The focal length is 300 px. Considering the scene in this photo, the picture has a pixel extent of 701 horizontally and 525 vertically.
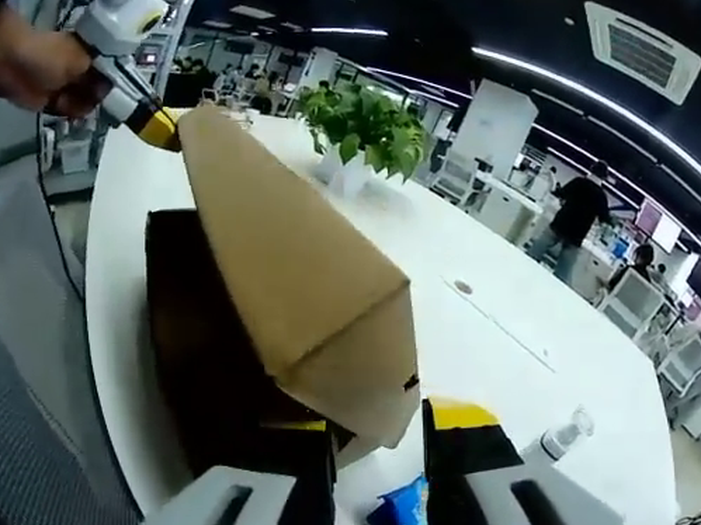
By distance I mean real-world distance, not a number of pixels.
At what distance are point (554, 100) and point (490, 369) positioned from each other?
5562mm

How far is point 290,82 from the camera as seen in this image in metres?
6.022

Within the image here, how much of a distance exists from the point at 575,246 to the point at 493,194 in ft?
3.641

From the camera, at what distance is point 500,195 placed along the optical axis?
2885 millimetres

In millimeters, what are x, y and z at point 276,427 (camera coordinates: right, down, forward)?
(-26, 54, 85)

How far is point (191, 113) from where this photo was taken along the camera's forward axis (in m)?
0.231

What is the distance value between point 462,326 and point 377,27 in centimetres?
581.0

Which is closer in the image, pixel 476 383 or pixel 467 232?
pixel 476 383

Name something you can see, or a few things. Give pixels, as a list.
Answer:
- dark shoe box (217, 346)

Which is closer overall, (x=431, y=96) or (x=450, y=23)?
(x=450, y=23)

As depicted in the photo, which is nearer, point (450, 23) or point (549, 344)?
point (549, 344)

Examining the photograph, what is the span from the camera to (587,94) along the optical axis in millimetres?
2489

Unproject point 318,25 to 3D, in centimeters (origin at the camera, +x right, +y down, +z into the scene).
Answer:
(-84.3, -514.3, 489.7)

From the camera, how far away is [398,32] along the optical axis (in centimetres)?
409.7

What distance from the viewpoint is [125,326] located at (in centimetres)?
24.5

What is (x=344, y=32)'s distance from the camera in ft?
15.676

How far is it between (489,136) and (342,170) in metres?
5.338

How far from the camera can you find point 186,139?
0.576ft
